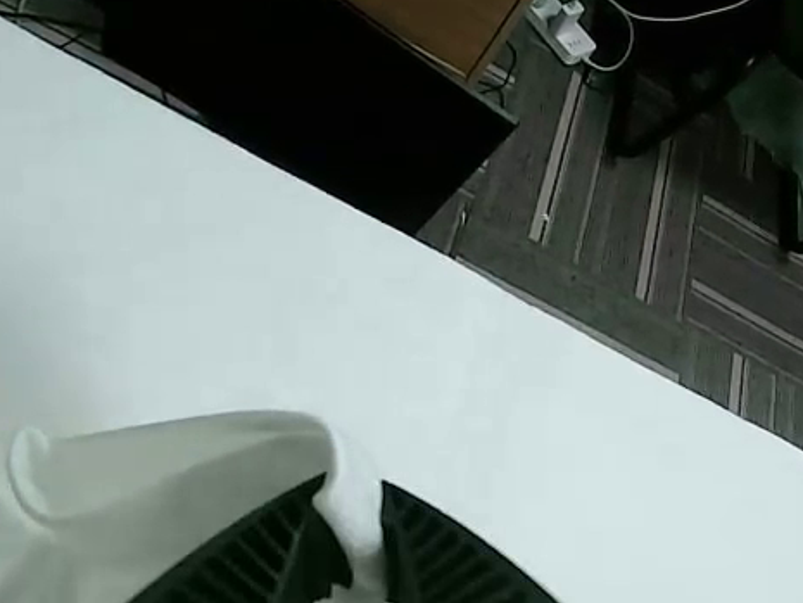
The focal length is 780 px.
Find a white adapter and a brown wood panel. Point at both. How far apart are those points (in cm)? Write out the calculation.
White adapter: pixel (563, 12), depth ≈ 167.6 cm
Brown wood panel: pixel (432, 9), depth ≈ 108.3 cm
Difference in the image plane ≈ 41.7 cm
Depth difference = 167.6 - 108.3 = 59.3 cm
Straight-line distance = √(difference in the image plane² + depth difference²) = √(41.7² + 59.3²) = 72.5 cm
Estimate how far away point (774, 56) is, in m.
1.407
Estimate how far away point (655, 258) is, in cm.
154.9
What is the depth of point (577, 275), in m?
1.448
